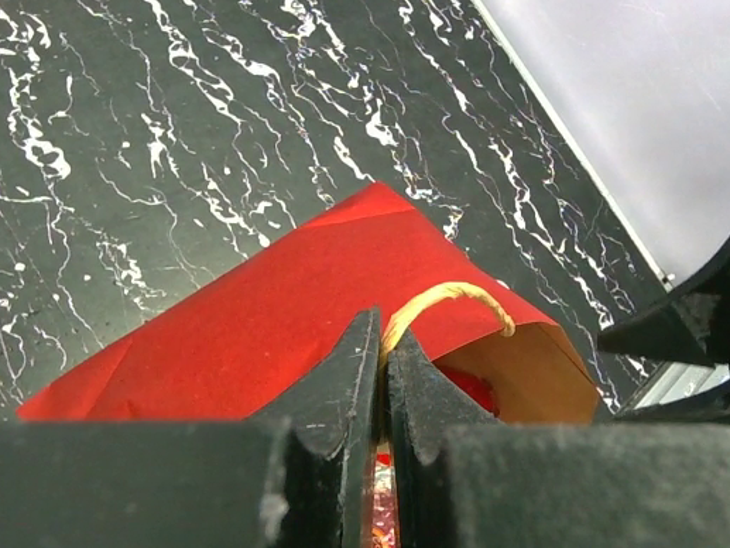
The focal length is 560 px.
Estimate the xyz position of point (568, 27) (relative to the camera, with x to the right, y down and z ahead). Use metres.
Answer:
(0.254, -0.308, 0.668)

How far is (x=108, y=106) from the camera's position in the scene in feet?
1.655

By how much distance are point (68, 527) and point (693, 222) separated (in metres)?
0.773

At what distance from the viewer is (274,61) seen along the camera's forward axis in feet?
1.895

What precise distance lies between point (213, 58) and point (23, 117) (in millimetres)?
180

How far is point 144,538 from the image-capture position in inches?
1.19

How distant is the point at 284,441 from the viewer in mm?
38

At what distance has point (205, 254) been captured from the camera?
503 millimetres

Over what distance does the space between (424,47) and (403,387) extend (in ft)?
2.086

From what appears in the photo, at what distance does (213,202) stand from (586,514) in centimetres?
51.6

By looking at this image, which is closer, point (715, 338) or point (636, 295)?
point (715, 338)

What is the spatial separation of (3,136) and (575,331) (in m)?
0.597

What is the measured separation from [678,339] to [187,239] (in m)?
0.396

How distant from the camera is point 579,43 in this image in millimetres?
666

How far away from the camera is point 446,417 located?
0.080 metres

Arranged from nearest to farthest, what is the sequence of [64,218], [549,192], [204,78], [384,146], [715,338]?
[715,338], [64,218], [204,78], [384,146], [549,192]

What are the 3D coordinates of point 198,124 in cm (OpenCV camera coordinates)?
(-15.9, -14.2, 53.0)

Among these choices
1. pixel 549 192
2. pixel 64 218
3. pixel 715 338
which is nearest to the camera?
pixel 715 338

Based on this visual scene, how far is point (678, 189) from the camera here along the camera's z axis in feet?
2.177

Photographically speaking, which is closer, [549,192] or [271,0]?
[271,0]

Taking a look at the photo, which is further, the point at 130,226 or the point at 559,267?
the point at 559,267

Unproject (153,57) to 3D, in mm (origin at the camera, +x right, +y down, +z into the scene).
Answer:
(-203, -208, 531)

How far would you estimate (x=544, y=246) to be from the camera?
64.5 cm
